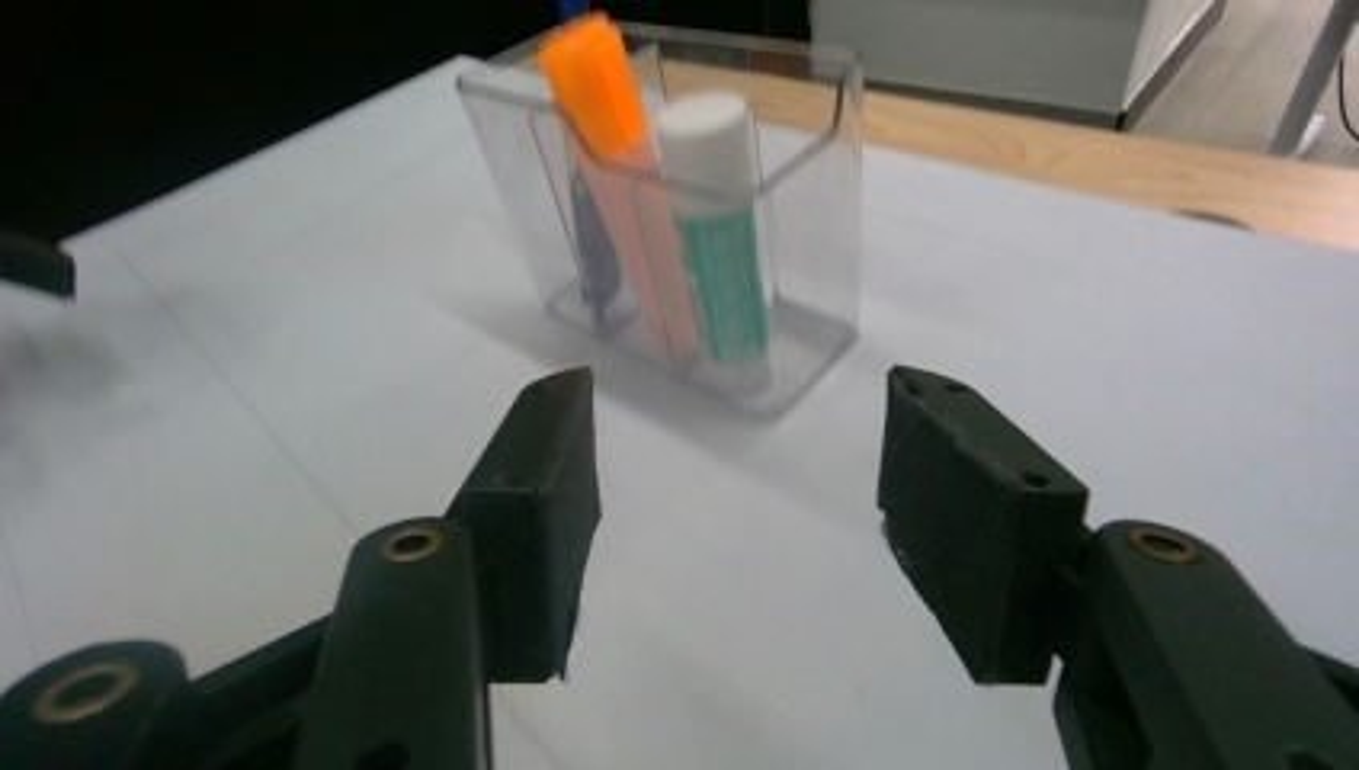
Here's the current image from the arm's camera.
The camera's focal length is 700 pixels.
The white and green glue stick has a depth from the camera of 195 millimetres.
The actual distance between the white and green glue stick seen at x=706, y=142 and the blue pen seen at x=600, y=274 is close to 70 millimetres.
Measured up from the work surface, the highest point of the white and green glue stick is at 93 millimetres.
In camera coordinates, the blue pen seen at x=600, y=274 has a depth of 248 millimetres.
